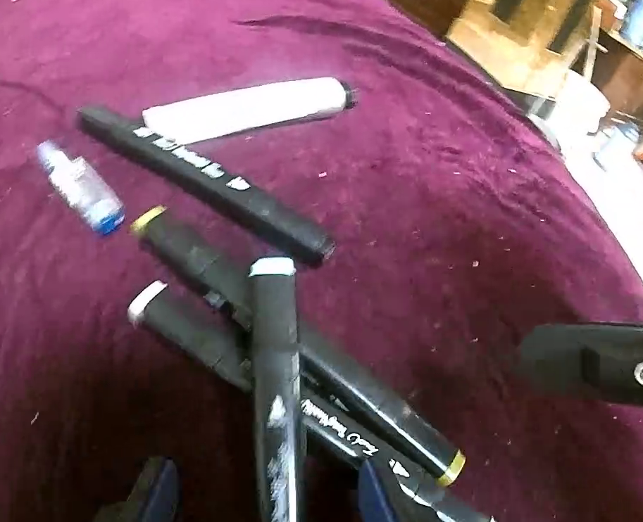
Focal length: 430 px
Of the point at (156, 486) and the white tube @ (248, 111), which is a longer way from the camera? white tube @ (248, 111)
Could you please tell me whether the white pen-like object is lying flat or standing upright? It is lying flat on the cloth.
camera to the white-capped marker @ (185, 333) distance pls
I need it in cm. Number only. 14
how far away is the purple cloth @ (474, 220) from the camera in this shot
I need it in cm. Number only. 24
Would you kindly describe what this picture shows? Several dark marker-like pens, a white one and a small clear object with a blue end lie scattered on a velvety purple cloth, with some blurry items in the background.
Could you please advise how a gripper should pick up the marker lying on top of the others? Grip its sides gently, lift straight up.
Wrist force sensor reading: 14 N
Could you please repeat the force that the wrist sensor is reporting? The wrist force sensor reports 14 N.
